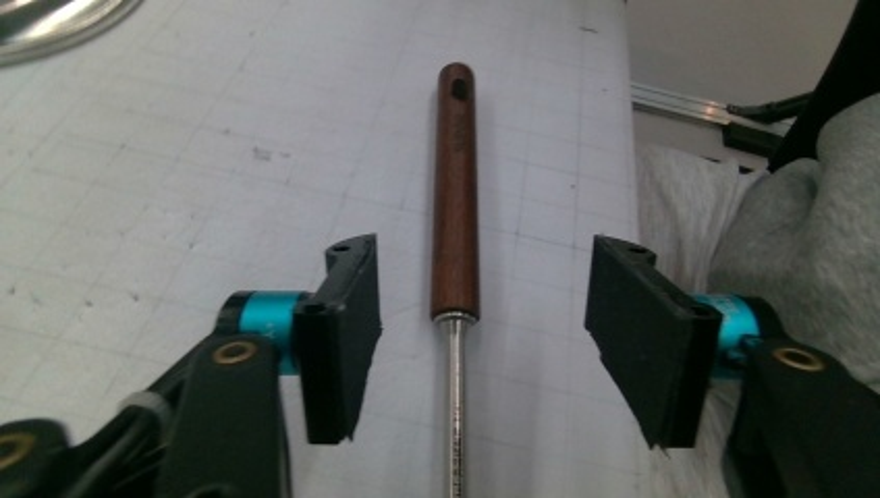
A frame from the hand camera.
Hey, how wide's the handle? It's about 1.6 cm across.
How far is the handle from me, looking through this camera? Roughly 15.8 cm.
